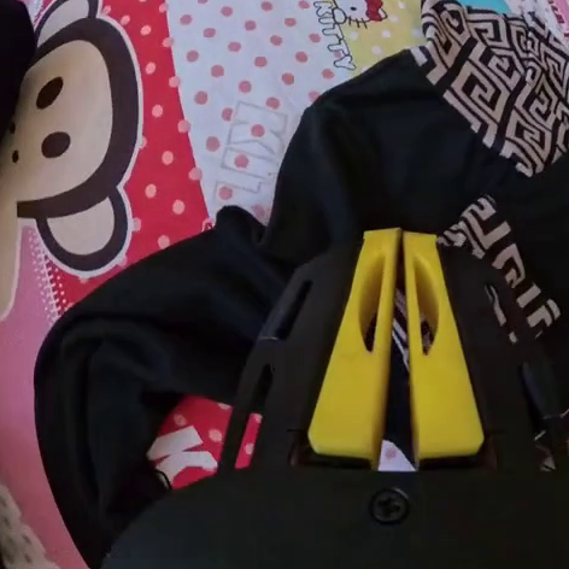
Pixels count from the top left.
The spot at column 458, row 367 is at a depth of 7cm.
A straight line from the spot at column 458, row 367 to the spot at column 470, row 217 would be 15cm long.
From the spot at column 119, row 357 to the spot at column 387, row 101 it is 21cm.
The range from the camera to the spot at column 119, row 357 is 18cm.
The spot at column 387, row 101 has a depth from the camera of 19cm.
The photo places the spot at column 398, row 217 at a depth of 19cm.
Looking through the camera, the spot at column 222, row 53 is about 19cm away.
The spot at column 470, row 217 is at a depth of 19cm.
